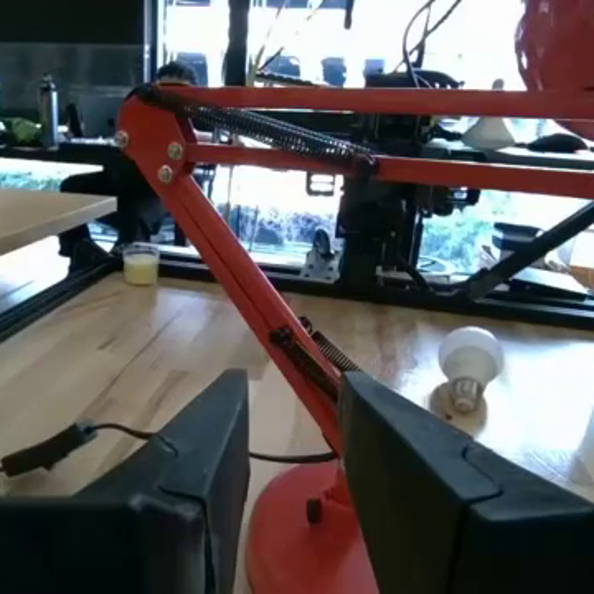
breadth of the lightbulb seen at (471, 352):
0.05 meters
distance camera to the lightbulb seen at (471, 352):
0.48 meters
